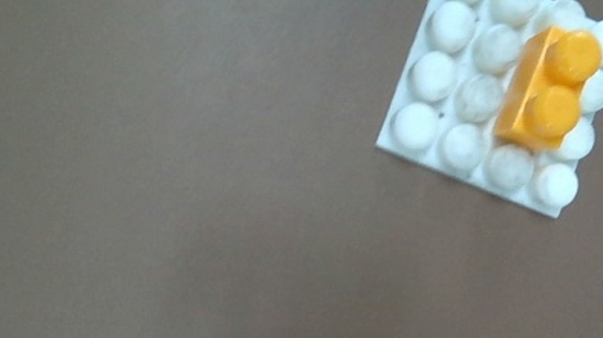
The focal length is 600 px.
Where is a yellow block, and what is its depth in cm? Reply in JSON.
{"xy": [541, 109], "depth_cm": 32.1}
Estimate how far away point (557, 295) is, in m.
0.389
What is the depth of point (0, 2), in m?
0.311
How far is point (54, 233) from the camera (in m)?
0.322
